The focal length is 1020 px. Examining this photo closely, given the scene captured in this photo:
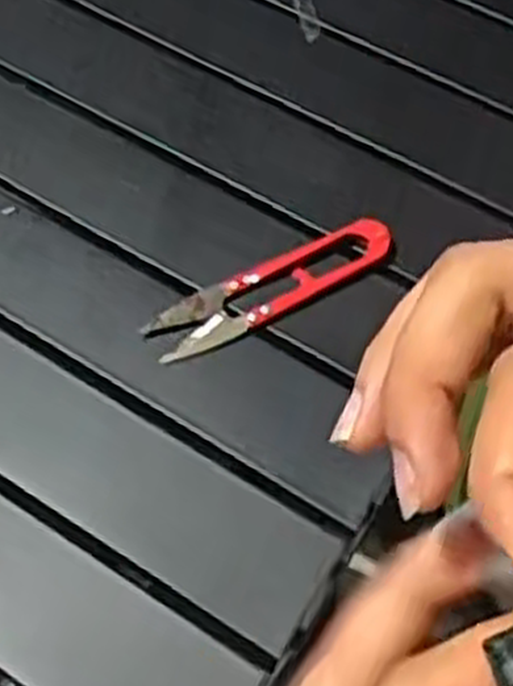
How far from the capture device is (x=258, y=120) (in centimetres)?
51.8

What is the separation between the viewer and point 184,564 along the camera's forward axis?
0.420 meters

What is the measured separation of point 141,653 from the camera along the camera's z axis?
0.406 meters

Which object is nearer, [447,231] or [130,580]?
[130,580]

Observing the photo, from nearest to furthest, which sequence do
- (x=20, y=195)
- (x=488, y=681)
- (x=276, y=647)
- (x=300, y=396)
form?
(x=488, y=681) → (x=276, y=647) → (x=300, y=396) → (x=20, y=195)

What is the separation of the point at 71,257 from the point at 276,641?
0.200 m

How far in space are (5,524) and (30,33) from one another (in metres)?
0.269

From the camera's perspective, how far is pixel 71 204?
49.9cm

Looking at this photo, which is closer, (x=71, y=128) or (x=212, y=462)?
(x=212, y=462)

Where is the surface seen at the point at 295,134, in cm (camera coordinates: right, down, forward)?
(2.0, -10.7, 51.5)

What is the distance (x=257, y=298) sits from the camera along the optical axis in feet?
1.529

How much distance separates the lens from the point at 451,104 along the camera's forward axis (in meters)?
0.518

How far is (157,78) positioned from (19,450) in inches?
8.28

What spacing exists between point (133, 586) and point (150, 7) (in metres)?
0.311

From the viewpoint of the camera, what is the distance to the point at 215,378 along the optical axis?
45.4 centimetres

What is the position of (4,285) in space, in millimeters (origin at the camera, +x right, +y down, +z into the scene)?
(-116, -27, 477)

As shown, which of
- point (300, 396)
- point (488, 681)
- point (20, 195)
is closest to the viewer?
point (488, 681)

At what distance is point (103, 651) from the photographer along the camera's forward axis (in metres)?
0.407

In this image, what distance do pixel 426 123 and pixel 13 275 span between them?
21.9 centimetres

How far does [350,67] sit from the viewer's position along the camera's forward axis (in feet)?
1.745

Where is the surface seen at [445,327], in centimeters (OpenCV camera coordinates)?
(3.5, -0.3, 18.6)

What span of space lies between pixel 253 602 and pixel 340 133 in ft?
0.777

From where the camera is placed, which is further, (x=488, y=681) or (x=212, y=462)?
(x=212, y=462)
